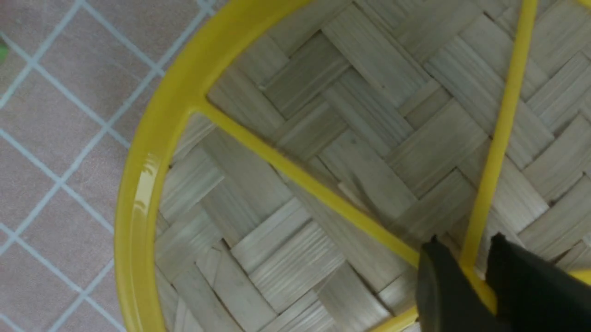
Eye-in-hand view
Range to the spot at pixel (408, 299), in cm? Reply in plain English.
The camera is separated from the spot at pixel (408, 299) by 13.2 centimeters.

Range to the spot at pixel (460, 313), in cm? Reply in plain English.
The camera is separated from the spot at pixel (460, 313) by 7.8 centimeters.

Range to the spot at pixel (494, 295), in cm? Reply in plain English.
The camera is separated from the spot at pixel (494, 295) by 10.3 centimeters.

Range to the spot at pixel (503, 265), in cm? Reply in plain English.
The camera is separated from the spot at pixel (503, 265) by 10.0 centimeters.

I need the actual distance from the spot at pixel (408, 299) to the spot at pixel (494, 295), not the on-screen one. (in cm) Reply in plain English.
The segment joining the spot at pixel (408, 299) and the spot at pixel (494, 295) has a length of 3.4 centimeters.

